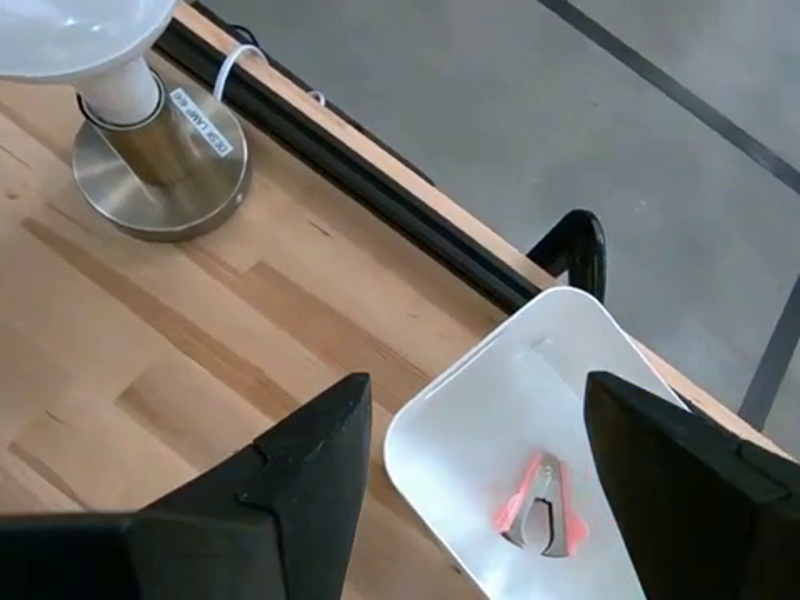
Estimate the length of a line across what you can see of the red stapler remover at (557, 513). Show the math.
Actual span ≈ 4.7 cm
Endpoints: (518, 490), (586, 531)
Apparent span = √((586 - 518)² + (531 - 490)²) = 79 px
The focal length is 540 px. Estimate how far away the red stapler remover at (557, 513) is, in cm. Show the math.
Distance = focal length · actual span / apparent span = 540 · 4.7 / 79 = 32.1 cm
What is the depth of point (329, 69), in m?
1.41
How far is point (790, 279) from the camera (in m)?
1.50
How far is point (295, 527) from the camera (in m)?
0.06
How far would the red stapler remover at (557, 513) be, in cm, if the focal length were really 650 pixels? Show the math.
Distance = focal length · actual span / apparent span = 650 · 4.7 / 79 = 38.7 cm
